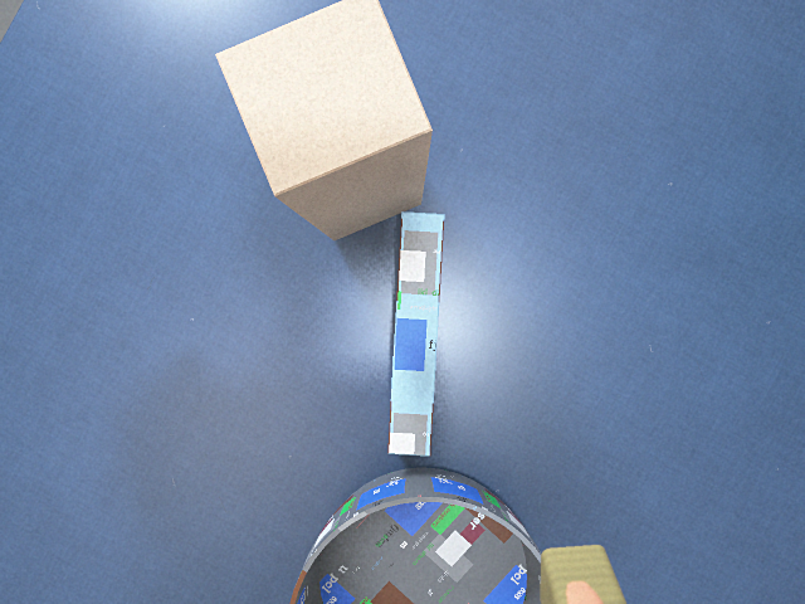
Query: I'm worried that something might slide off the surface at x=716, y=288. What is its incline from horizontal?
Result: 0 deg
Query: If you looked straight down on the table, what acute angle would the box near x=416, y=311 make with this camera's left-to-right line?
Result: 87 deg
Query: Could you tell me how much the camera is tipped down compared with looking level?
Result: 89 deg
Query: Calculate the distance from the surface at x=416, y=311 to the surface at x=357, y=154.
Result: 16 cm
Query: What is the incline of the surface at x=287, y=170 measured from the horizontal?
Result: 0 deg
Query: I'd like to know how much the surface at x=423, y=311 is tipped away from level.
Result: 0 deg
